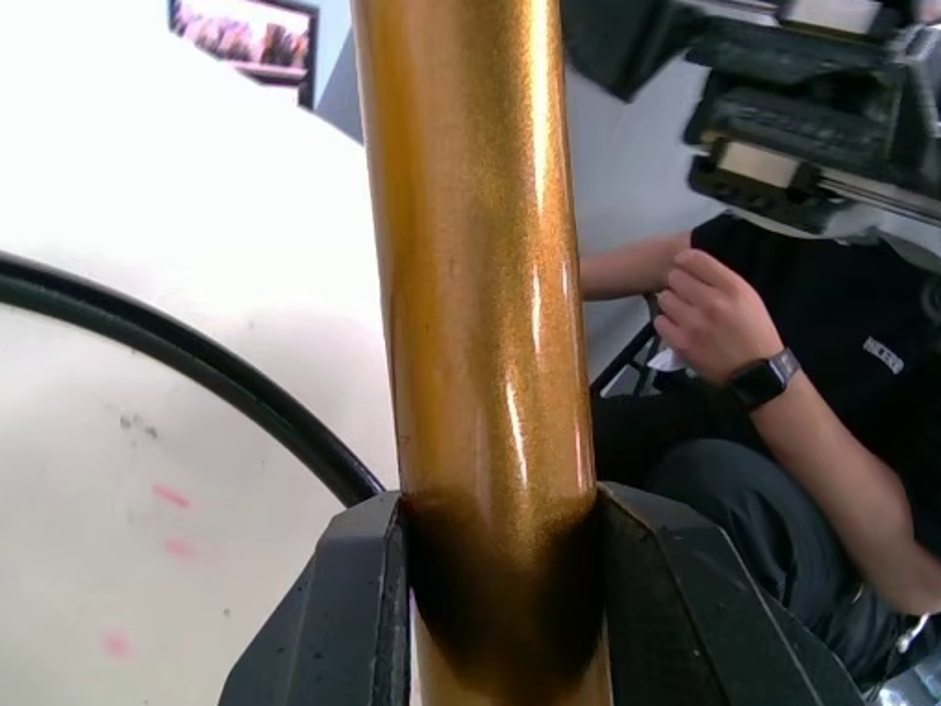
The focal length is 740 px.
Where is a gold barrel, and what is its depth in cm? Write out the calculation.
Pixel: (458, 63)
Endpoints: (399, 441), (589, 423)
Size in pixels = √((589 − 399)² + (441 − 423)²) = 191 px
True size ≈ 2.4 cm
Depth = focal length × true size ÷ size in pixels = 740 × 2.4 ÷ 191 = 9.3 cm
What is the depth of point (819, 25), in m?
0.16
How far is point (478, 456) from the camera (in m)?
0.09
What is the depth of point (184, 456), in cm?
23.0
